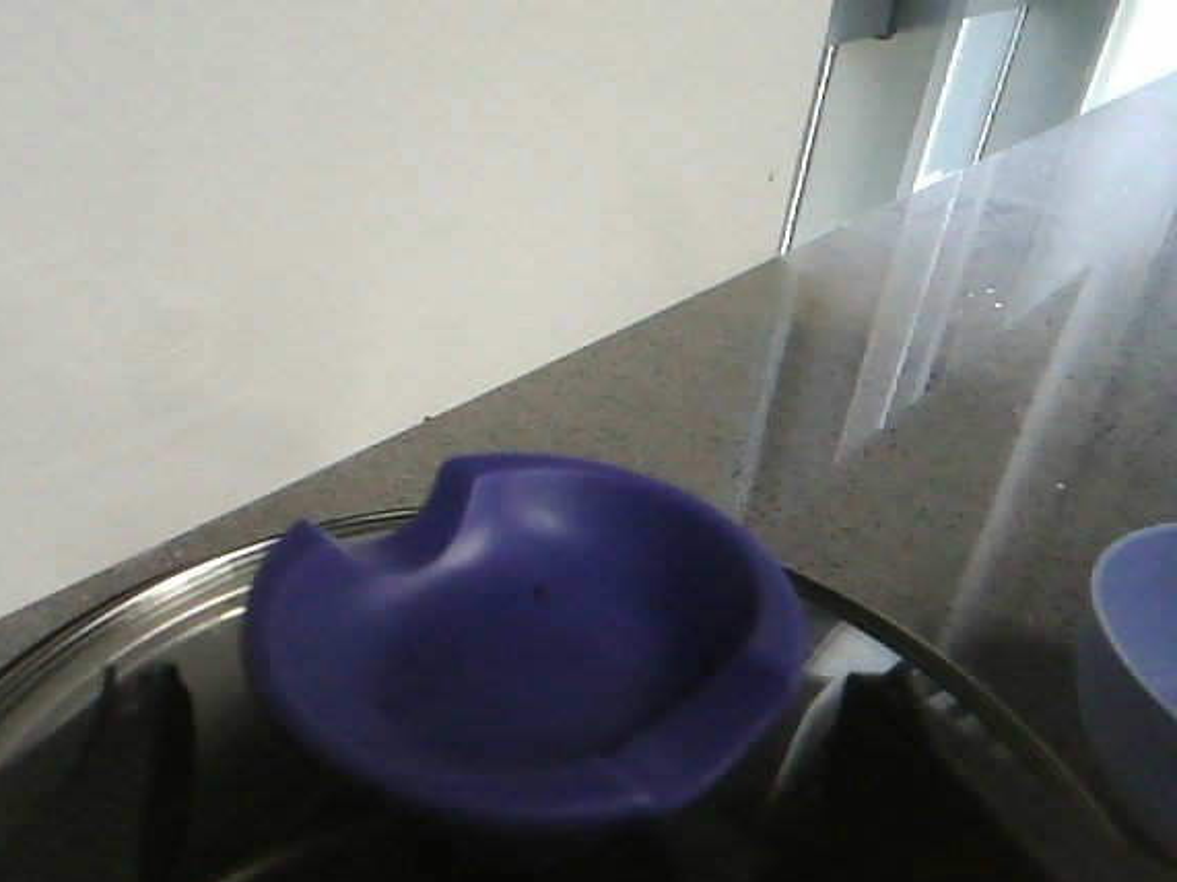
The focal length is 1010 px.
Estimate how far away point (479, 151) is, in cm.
46.2
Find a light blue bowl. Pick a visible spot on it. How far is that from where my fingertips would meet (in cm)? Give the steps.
Where the fingertips would meet: pixel (515, 742), depth ~ 11.6 cm
Light blue bowl: pixel (1116, 699), depth ~ 30.4 cm
Forward = object depth - fingertip depth = 30.4 - 11.6 = 18.8 cm
Right of the fingertips ~ 17.7 cm
Down from the fingertips ~ 4.0 cm
Total distance = sqrt(forward**2 + right**2 + down**2) = sqrt(18.8**2 + 17.7**2 + 4.0**2) = 26.1 cm
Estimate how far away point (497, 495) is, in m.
0.139
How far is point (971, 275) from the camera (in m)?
0.741
